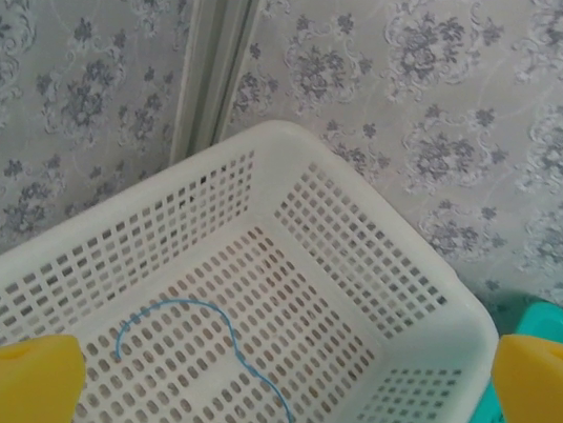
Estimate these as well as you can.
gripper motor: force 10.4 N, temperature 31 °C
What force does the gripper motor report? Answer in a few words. 10.4 N
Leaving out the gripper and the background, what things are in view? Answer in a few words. White basket, blue wire or string, teal plastic object
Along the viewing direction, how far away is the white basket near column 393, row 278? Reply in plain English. I'd estimate 14.2 in.
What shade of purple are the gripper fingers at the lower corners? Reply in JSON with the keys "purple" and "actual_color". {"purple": false, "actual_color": "yellow"}
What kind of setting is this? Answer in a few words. Indoors, beside floral-patterned walls
